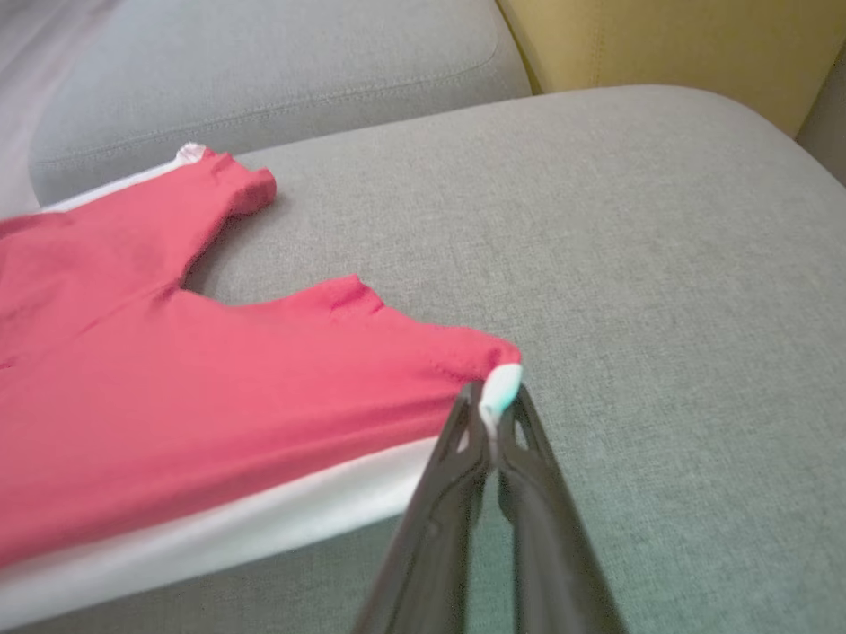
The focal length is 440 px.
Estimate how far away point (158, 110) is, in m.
0.430
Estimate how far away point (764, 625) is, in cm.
15.0
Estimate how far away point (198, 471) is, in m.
0.161
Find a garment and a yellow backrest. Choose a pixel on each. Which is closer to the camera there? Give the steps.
Garment: pixel (125, 400), depth ≈ 18.1 cm
Yellow backrest: pixel (748, 50), depth ≈ 42.5 cm
Comparison: 18.1 < 42.5
Closer to the camera: garment
